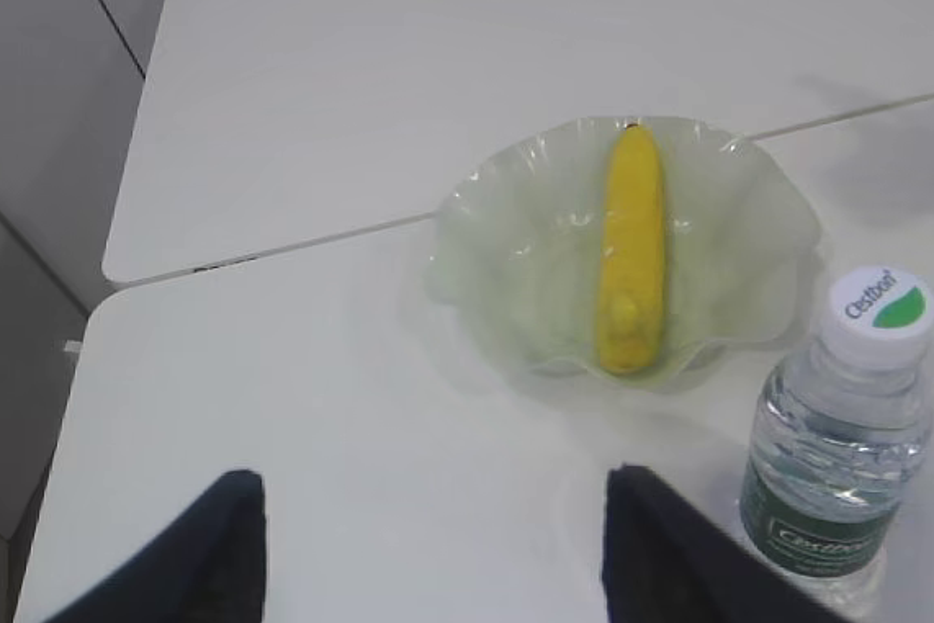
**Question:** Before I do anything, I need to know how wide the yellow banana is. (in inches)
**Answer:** 1.4 inches

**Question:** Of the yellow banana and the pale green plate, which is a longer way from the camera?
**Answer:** The pale green plate

